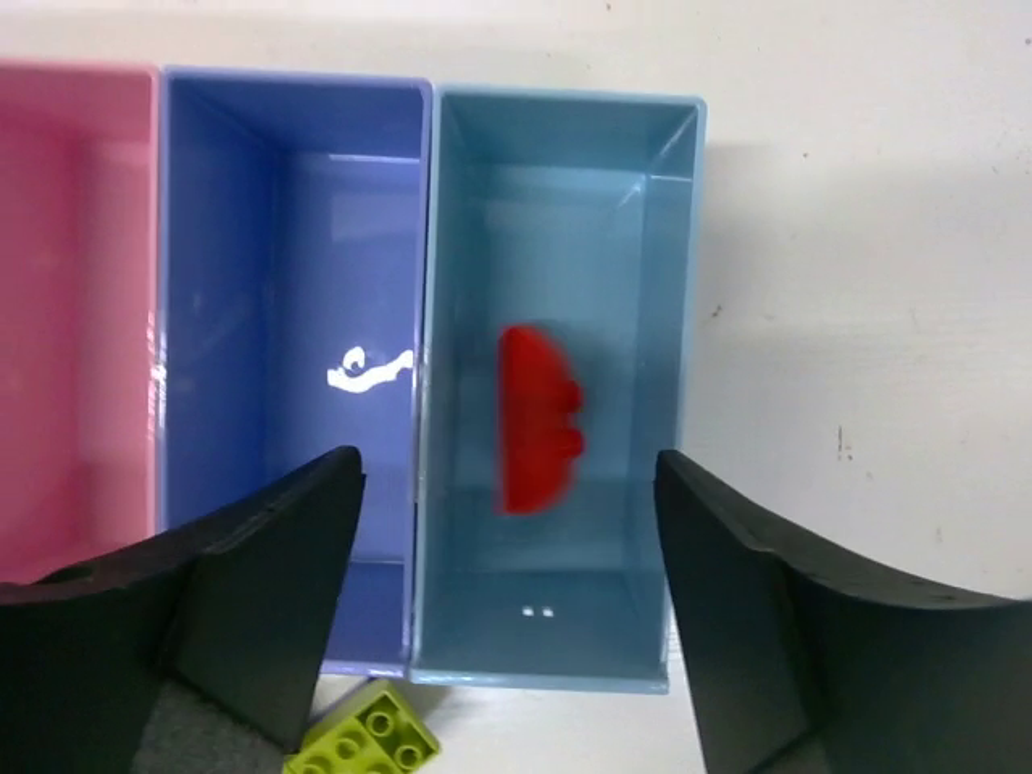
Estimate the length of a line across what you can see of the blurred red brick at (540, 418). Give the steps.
True span ~ 6.5 cm
Opposite edges: (538, 330), (544, 509)
Span in pixels = sqrt((544 - 538)**2 + (509 - 330)**2) = 179 px
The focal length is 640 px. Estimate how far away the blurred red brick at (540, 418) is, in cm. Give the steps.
Distance = focal length * true span / span in pixels = 640 * 6.5 / 179 = 23.2 cm
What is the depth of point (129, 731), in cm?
6.8
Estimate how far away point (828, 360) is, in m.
0.25
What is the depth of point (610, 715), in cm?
25.7
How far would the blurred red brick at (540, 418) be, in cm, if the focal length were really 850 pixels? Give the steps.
Distance = focal length * true span / span in pixels = 850 * 6.5 / 179 = 30.9 cm
